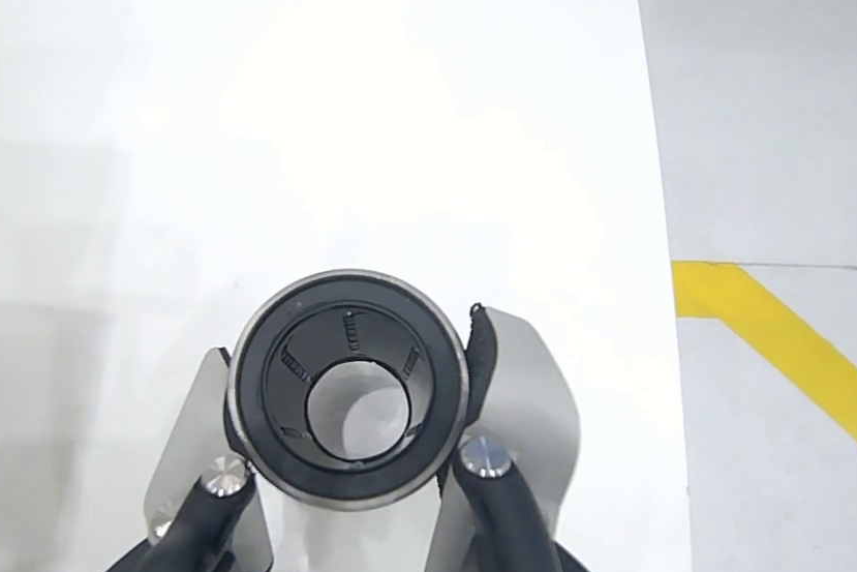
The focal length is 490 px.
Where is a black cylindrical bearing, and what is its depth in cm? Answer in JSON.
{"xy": [340, 342], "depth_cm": 11.9}
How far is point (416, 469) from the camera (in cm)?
9.5
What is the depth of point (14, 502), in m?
0.181
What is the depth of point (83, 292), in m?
0.197
